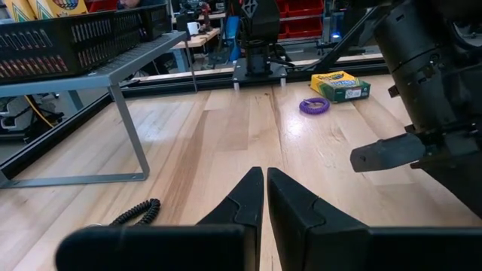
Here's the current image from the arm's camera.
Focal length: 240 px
1. Tell me the x, y, z offset in centimeters from the gripper's fingertips to the black coil, along camera axes x right, y down, z forward.
(-11.0, 5.6, 15.1)
